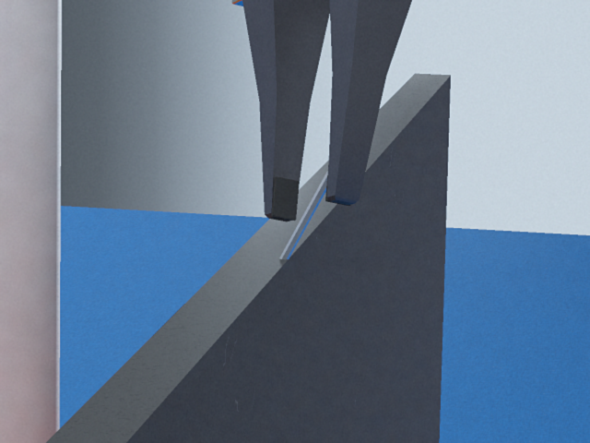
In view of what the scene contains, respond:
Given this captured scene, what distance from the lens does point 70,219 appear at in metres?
5.64

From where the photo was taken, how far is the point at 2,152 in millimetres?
1067

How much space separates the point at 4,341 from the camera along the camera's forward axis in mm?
1089

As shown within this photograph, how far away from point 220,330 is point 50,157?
0.41 m

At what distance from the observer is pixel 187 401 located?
0.64 meters

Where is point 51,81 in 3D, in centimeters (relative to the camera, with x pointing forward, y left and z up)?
(106.8, 11.6, 6.7)

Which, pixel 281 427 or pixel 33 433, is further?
pixel 33 433

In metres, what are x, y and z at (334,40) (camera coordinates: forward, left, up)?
(0.763, -0.013, 0.062)

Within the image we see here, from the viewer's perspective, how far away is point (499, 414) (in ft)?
13.22

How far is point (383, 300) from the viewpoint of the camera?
40.42 inches

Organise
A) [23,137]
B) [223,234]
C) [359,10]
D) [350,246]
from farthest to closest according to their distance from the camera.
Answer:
[223,234] → [23,137] → [350,246] → [359,10]

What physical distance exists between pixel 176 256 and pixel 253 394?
177.89 inches

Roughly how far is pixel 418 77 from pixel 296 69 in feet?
1.43

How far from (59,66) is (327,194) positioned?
0.35 metres

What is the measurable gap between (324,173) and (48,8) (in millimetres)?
188

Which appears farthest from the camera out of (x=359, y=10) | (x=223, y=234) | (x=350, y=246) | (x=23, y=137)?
(x=223, y=234)

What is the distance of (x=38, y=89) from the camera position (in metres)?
1.06

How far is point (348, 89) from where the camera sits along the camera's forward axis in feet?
2.47

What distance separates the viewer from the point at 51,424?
1.11 metres

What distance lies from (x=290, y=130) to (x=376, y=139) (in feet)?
0.77

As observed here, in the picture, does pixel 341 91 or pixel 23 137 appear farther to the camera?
pixel 23 137

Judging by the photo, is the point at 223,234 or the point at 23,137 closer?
the point at 23,137

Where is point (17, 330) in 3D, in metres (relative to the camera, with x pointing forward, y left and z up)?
(1.087, 0.134, -0.053)
